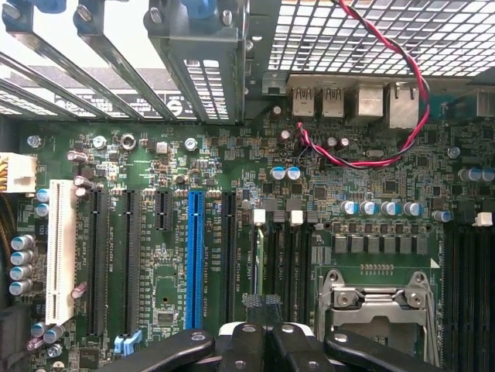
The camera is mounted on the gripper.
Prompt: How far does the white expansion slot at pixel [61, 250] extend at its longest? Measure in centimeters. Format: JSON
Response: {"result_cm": 9}

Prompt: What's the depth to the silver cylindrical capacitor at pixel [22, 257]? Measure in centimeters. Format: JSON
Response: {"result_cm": 19}

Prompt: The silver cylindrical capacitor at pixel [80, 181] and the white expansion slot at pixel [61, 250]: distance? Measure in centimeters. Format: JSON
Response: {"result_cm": 4}

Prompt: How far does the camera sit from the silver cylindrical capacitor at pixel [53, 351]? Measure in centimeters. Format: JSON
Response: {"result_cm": 19}

